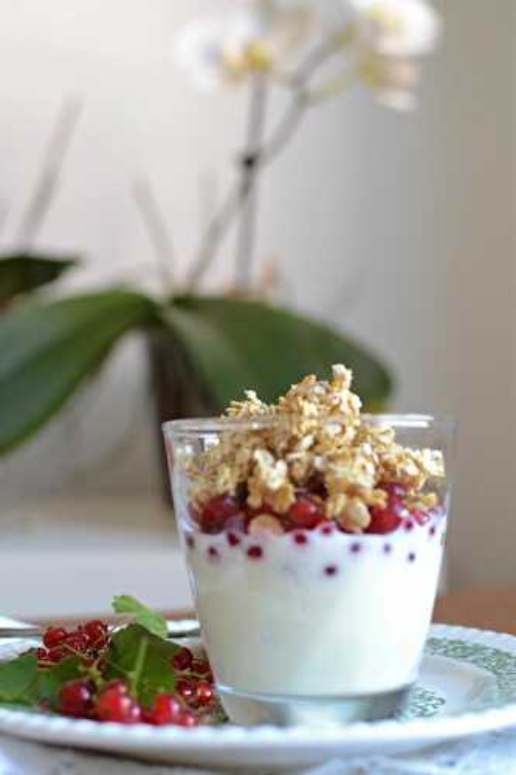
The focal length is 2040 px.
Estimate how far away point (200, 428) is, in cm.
58.9
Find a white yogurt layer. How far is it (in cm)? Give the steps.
Position in the image: (315, 609)
Opposite edges: (200, 616), (433, 600)
Apparent size = √((433 − 200)² + (616 − 600)²) = 234 px
Actual size ≈ 6.7 cm
Distance from the camera = focal length × actual size / apparent size = 2040 × 6.7 / 234 = 58.4 cm
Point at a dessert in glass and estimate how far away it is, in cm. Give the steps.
Position in the image: (313, 549)
Opposite edges: (307, 378), (316, 719)
Apparent size = √((316 − 307)² + (719 − 378)²) = 341 px
Actual size ≈ 9.7 cm
Distance from the camera = focal length × actual size / apparent size = 2040 × 9.7 / 341 = 58.0 cm
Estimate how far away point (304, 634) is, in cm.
58.1
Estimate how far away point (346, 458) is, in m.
0.572
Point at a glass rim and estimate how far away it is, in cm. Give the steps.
Position in the image: (276, 419)
Opposite edges: (161, 425), (456, 422)
Apparent size = √((456 − 161)² + (425 − 422)²) = 295 px
Actual size ≈ 8.6 cm
Distance from the camera = focal length × actual size / apparent size = 2040 × 8.6 / 295 = 59.5 cm
